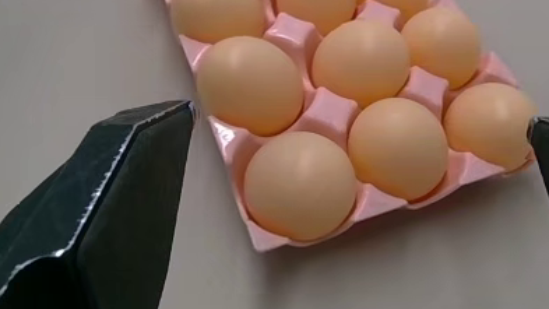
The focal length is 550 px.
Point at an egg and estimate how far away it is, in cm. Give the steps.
Pixel: (299, 183)
Opposite edges: (247, 166), (352, 204)
Size in the image = √((352 - 247)² + (204 - 166)²) = 112 px
Actual size ≈ 4.1 cm
Depth = focal length × actual size / size in the image = 550 × 4.1 / 112 = 20.1 cm
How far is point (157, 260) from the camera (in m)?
0.079
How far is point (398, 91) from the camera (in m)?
0.238
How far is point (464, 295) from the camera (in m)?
0.202
